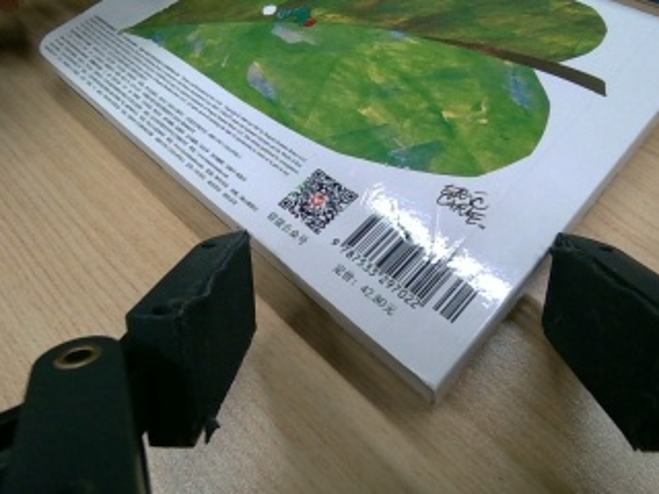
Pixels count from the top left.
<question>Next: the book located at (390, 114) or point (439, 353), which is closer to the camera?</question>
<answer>Point (439, 353)</answer>
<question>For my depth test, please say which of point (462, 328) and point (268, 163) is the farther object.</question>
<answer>Point (268, 163)</answer>
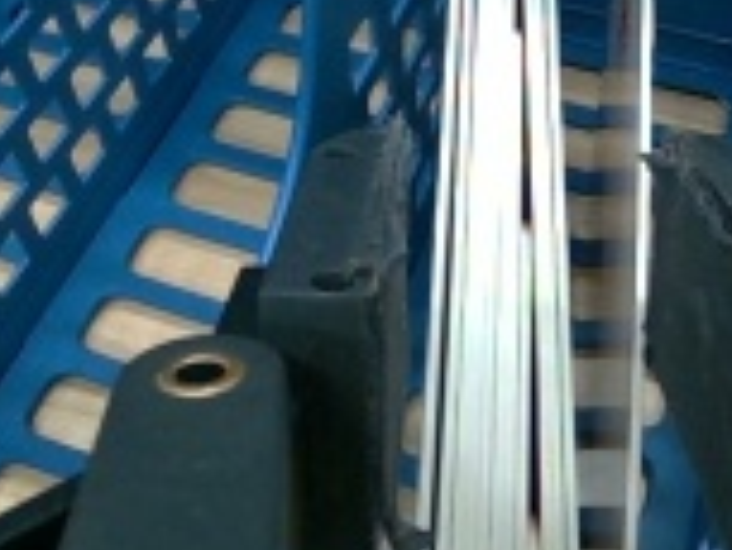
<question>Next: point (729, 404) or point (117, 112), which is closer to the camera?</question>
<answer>Point (729, 404)</answer>
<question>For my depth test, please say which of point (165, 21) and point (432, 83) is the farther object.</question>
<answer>Point (165, 21)</answer>
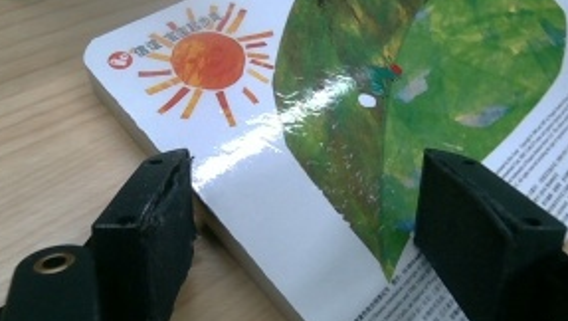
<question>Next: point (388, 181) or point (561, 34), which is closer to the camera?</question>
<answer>Point (388, 181)</answer>
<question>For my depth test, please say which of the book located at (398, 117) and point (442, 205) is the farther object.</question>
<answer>The book located at (398, 117)</answer>
